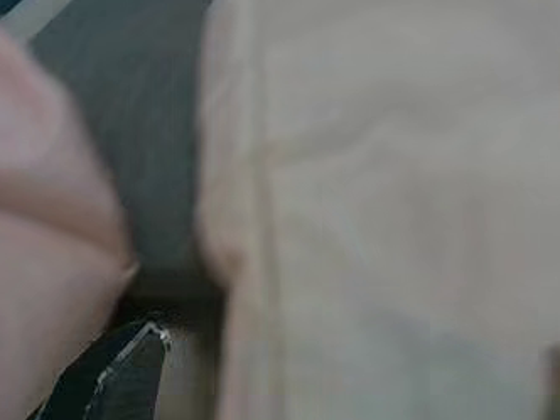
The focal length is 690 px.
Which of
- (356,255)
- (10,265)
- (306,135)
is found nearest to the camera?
(356,255)

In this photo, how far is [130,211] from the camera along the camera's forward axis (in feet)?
0.912

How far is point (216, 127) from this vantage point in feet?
0.593

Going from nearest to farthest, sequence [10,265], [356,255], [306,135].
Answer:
1. [356,255]
2. [306,135]
3. [10,265]

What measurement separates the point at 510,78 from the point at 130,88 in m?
0.196

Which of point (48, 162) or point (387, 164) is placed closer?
point (387, 164)

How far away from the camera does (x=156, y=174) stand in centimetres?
27.7

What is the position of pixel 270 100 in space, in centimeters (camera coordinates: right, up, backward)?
(-0.2, 2.7, -17.7)

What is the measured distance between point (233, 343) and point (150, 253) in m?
0.150

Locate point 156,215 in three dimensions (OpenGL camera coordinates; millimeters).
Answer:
(-48, -2, -276)

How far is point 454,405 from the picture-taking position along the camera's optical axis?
112mm

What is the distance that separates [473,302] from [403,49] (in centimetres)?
6.7

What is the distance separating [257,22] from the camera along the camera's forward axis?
201 millimetres

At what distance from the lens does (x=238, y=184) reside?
6.39 inches

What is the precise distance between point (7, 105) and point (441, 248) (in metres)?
0.186

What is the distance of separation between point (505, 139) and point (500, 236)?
2.3 centimetres

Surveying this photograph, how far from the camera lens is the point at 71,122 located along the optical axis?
10.24 inches

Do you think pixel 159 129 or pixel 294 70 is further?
pixel 159 129

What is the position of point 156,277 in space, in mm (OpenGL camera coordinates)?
(-49, -27, -280)

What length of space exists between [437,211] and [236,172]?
0.053 meters

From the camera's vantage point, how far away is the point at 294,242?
14.3cm

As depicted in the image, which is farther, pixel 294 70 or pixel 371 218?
pixel 294 70

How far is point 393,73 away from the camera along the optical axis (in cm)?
15.7
